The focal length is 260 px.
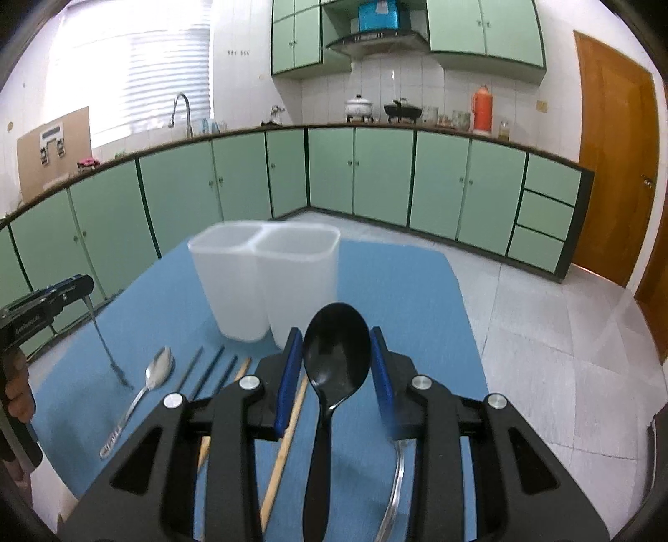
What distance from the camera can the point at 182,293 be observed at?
1.179 ft

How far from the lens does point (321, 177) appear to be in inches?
78.74

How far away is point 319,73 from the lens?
189.0 centimetres

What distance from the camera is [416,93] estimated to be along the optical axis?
5.402 ft

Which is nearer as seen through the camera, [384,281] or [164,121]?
[384,281]

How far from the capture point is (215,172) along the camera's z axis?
1372 mm

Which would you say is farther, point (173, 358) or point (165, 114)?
point (165, 114)

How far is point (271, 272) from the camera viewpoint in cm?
21.6

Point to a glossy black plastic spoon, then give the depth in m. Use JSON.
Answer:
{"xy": [336, 355], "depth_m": 0.111}

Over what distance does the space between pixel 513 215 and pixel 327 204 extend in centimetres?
143.3

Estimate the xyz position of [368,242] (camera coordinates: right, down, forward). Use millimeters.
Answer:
(64, -63, 505)

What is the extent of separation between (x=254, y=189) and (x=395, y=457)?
1792 mm

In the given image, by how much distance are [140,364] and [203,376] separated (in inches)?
3.94

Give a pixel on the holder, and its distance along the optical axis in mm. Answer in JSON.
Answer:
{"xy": [267, 275], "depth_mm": 220}

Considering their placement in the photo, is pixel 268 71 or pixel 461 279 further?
pixel 268 71

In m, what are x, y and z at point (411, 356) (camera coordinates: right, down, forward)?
(0.084, 0.091, 0.264)

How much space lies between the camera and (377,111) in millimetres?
1920

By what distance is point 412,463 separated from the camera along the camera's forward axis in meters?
0.16

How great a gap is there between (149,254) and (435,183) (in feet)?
5.89
